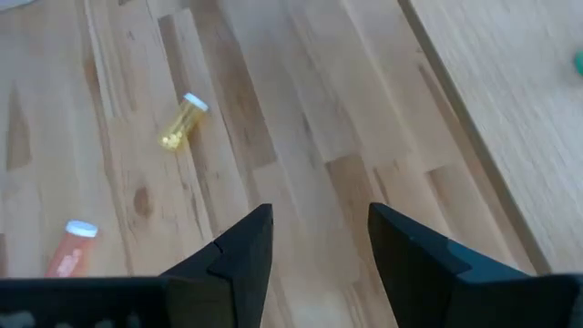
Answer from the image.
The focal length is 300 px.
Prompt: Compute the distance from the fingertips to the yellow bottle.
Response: 25.2 cm

